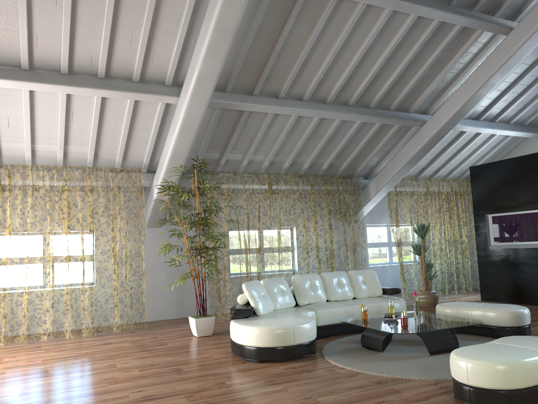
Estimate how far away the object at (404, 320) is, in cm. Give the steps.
Edge pixels: (404, 310), (405, 329)
Physical size ≈ 19.5 cm
Size in the image = √((405 - 404)² + (329 - 310)²) = 19 px
Focal length ≈ 470 px
Distance from the camera = focal length × physical size / size in the image = 470 × 19.5 / 19 = 482.4 cm
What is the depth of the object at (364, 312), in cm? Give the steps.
Edge pixels: (362, 303), (364, 320)
Physical size ≈ 20.0 cm
Size in the image = √((364 - 362)² + (320 - 303)²) = 17 px
Distance from the camera = focal length × physical size / size in the image = 470 × 20.0 / 17 = 552.9 cm
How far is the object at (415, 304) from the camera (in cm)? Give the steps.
Edge pixels: (415, 291), (417, 321)
Physical size ≈ 34.0 cm
Size in the image = √((417 - 415)² + (321 - 291)²) = 30 px
Distance from the camera = focal length × physical size / size in the image = 470 × 34.0 / 30 = 532.7 cm
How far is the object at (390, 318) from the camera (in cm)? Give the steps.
Edge pixels: (383, 317), (400, 317)
Physical size ≈ 19.9 cm
Size in the image = 400 - 383 = 17 px
Distance from the camera = focal length × physical size / size in the image = 470 × 19.9 / 17 = 550.2 cm
